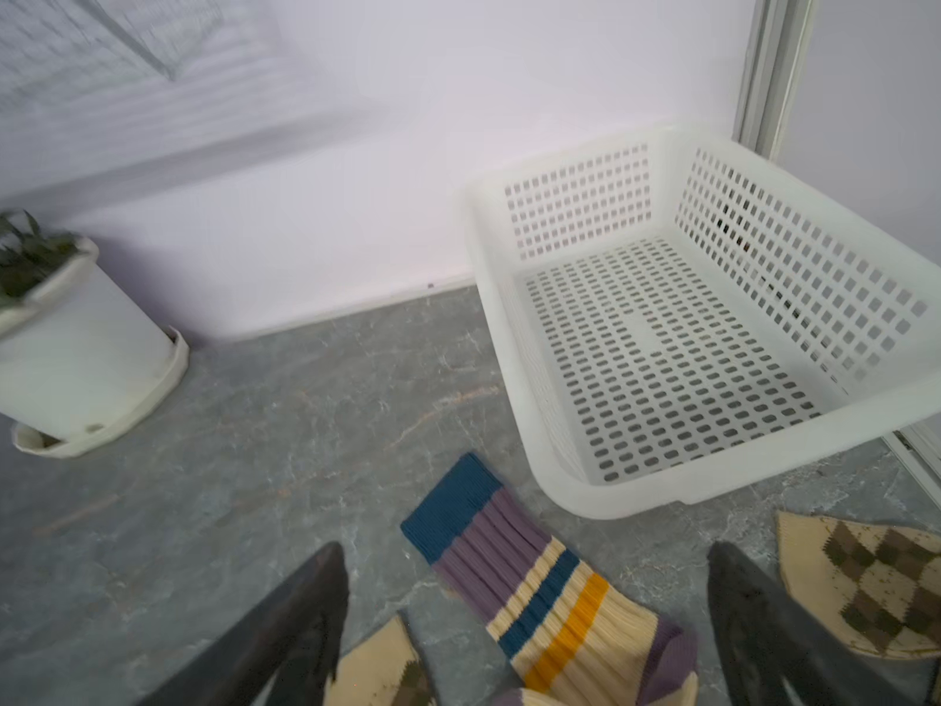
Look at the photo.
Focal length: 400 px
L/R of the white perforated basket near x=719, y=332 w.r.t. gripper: right
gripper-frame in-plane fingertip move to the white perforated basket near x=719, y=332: right: 18 centimetres; down: 7 centimetres
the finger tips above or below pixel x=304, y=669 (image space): above
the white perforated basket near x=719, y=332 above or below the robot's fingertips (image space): above
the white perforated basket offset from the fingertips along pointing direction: 27 centimetres
